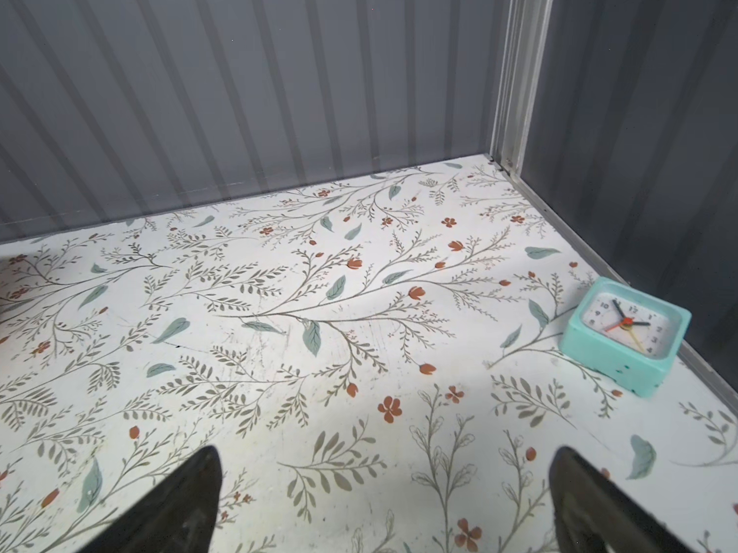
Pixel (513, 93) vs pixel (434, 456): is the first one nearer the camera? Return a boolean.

False

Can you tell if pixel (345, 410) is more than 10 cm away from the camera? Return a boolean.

True

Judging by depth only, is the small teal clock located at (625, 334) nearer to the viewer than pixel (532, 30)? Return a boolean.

True

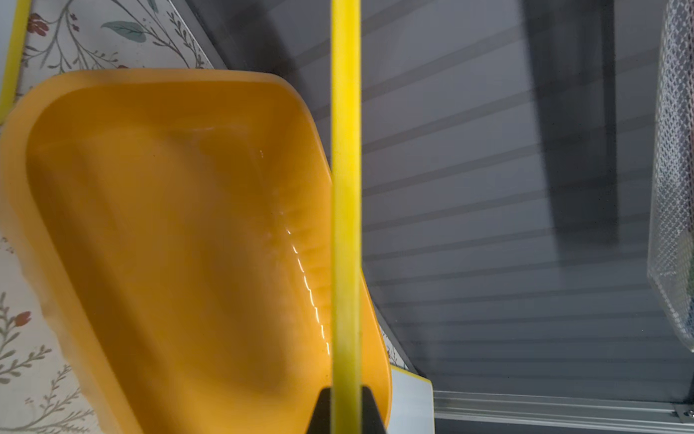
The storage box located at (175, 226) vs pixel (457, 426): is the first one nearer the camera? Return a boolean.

True

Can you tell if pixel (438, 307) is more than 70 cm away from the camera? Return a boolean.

False

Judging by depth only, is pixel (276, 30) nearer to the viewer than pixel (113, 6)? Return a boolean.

False

